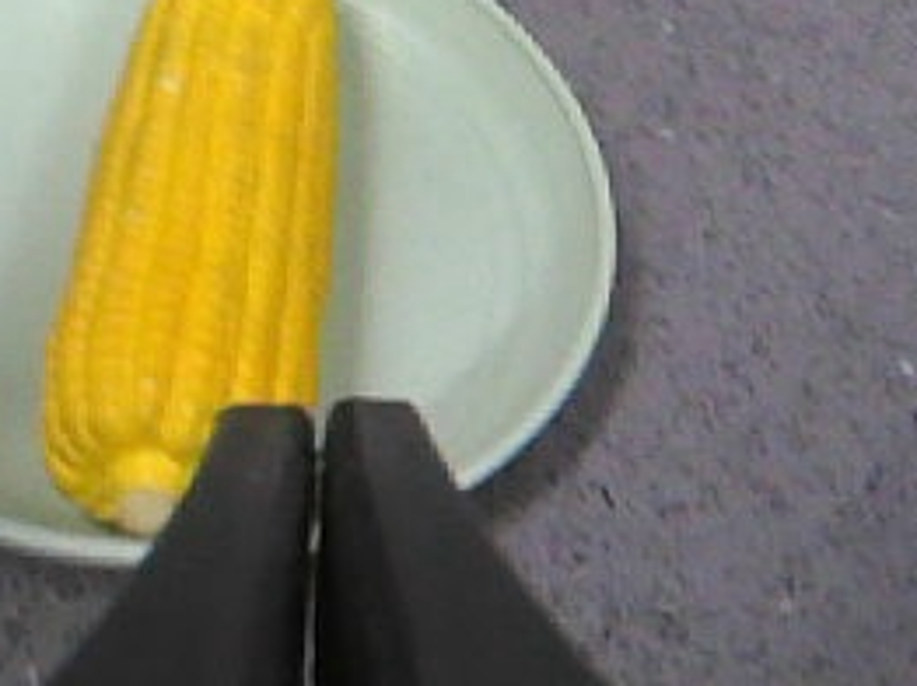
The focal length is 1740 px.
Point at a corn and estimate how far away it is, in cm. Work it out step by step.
Pixel: (190, 320)
Edges: (97, 168), (331, 229)
Apparent size = sqrt((331 - 97)^2 + (229 - 168)^2) = 242 px
Real size: about 4.7 cm
Distance = focal length * real size / apparent size = 1740 * 4.7 / 242 = 33.8 cm
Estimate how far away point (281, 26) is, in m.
0.361
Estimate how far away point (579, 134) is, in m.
0.374
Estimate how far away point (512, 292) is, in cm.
34.9
